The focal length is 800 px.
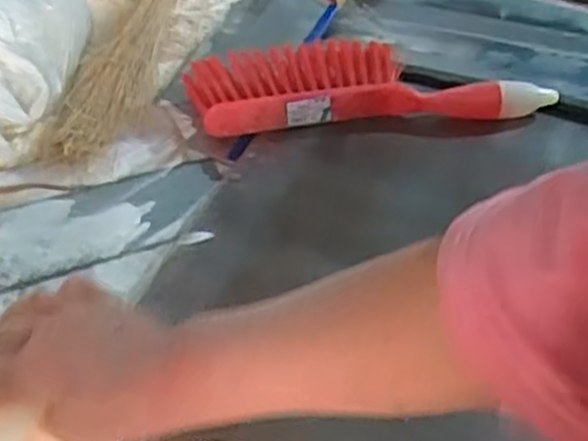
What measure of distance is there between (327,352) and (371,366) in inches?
0.86

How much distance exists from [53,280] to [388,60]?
0.345 m

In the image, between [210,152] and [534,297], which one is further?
[210,152]

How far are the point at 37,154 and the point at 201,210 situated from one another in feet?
0.504

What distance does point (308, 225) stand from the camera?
0.625 metres

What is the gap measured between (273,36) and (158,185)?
0.634 feet

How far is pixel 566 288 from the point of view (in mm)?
309

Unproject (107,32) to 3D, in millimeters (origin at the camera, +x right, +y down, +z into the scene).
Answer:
(-181, -182, 777)

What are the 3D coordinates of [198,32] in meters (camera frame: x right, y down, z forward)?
(-0.093, -0.183, 0.782)

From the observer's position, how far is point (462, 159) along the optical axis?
65.8 centimetres

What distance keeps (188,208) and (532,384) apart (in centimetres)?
39.2

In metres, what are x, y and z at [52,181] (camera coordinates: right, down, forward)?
(-0.203, -0.033, 0.677)

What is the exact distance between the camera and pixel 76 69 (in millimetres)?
704

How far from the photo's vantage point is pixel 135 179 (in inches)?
26.95

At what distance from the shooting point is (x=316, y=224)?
2.054 feet

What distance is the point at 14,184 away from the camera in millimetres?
673

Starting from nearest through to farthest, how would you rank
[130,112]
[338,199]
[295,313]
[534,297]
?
[534,297]
[295,313]
[338,199]
[130,112]

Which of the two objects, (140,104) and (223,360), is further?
(140,104)

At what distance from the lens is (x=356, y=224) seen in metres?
0.619

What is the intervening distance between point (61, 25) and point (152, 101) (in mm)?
107

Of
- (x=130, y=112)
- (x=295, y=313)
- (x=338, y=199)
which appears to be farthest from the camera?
(x=130, y=112)

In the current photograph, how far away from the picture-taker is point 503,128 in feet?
2.275

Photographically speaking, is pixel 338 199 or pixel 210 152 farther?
pixel 210 152
